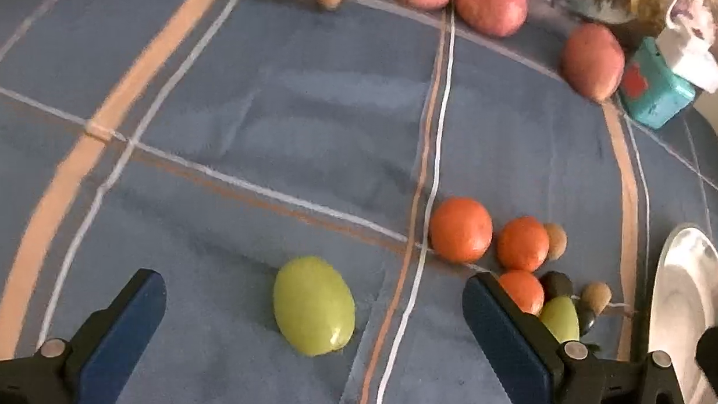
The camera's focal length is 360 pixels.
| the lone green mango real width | 3.8 cm |
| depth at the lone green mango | 15.0 cm |
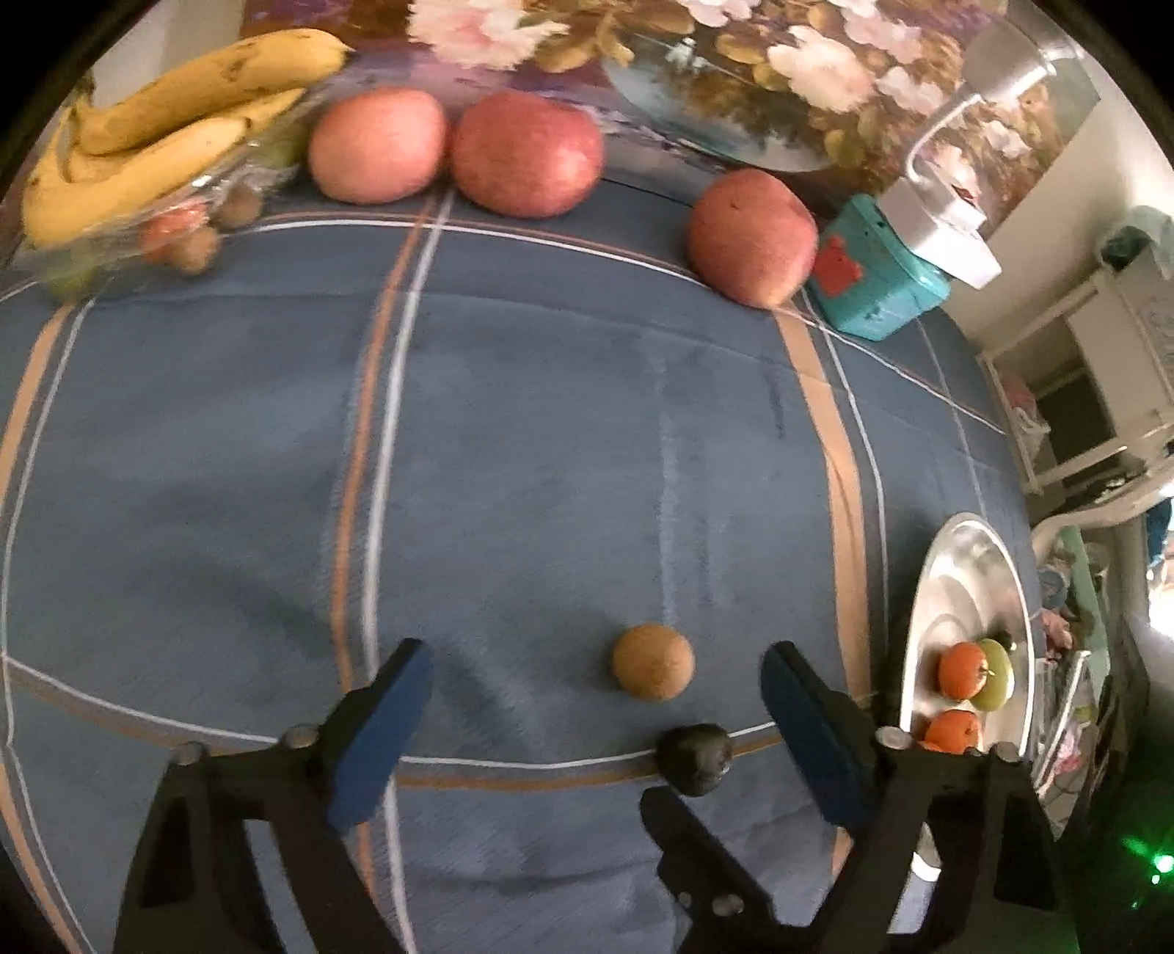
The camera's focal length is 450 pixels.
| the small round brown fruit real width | 2.6 cm |
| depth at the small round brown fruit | 12.7 cm |
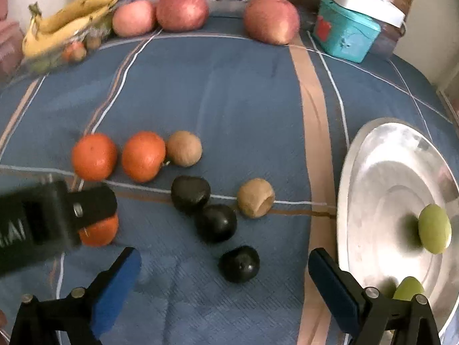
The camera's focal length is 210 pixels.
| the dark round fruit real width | 2.5 cm |
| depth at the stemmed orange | 11.1 cm |
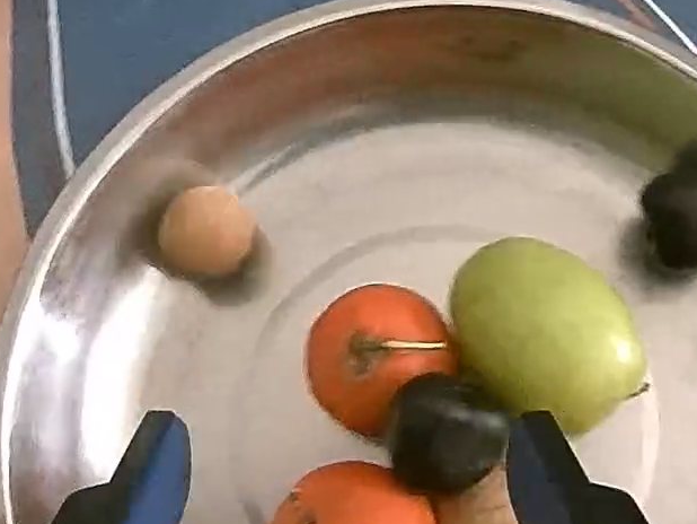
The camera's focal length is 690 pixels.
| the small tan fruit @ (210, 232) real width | 2.8 cm |
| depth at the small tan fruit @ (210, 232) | 18.3 cm |
